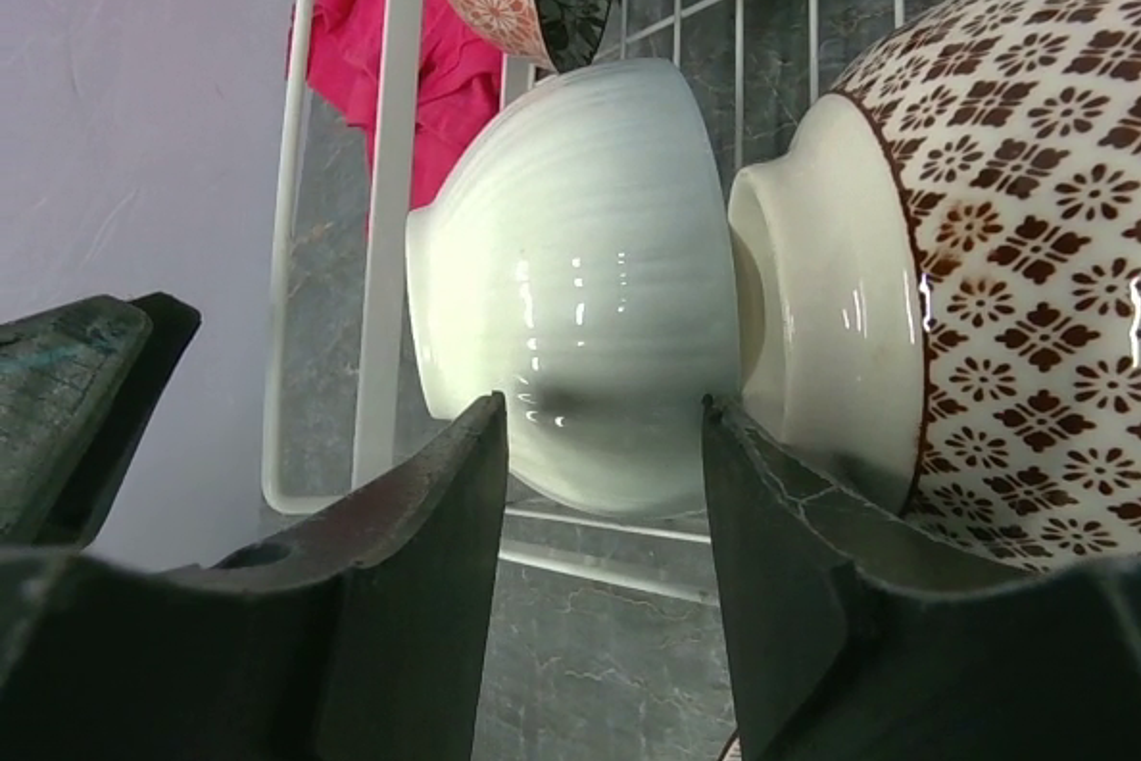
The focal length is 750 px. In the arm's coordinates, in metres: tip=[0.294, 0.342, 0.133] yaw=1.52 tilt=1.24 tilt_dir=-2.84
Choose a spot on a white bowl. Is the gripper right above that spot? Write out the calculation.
White bowl: pixel (569, 262)
Spot straight below the gripper: (605, 421)
Error right in the image ≈ 0.005 m (as if seen from straight overhead; perspective puts the point's pixel left of the landing spot)
Error up in the image ≈ 0.029 m
Image right, in the arm's axes = (cos(yaw), sin(yaw)) = (cos(1.52), sin(1.52)) = (0.051, 0.999)
Image up, in the arm's axes = (-sin(yaw), cos(yaw)) = (-0.999, 0.051)
Move = error right × image right + error up × image up = 0.005 × (0.051, 0.999) + 0.029 × (-0.999, 0.051) = (-0.029, 0.006) m
New position = tip + move = (0.294, 0.342) + (-0.029, 0.006) = (0.265, 0.348) m
Length of the move = √((-0.029)² + 0.006²) = 0.030 m
Lined up (within 0.02 m)? 0.030 ≥ 0.02, so no
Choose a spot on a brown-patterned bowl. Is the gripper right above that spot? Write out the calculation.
Brown-patterned bowl: pixel (984, 243)
Spot straight below the gripper: (605, 421)
Error right in the image ≈ 0.078 m
Error up in the image ≈ 0.015 m
Image right, in the arm's axes = (cos(yaw), sin(yaw)) = (cos(1.52), sin(1.52)) = (0.051, 0.999)
Image up, in the arm's axes = (-sin(yaw), cos(yaw)) = (-0.999, 0.051)
Move = error right × image right + error up × image up = 0.078 × (0.051, 0.999) + 0.015 × (-0.999, 0.051) = (-0.011, 0.079) m
New position = tip + move = (0.294, 0.342) + (-0.011, 0.079) = (0.283, 0.421) m
Length of the move = √((-0.011)² + 0.079²) = 0.080 m
Lined up (within 0.02 m)? 0.080 ≥ 0.02, so no
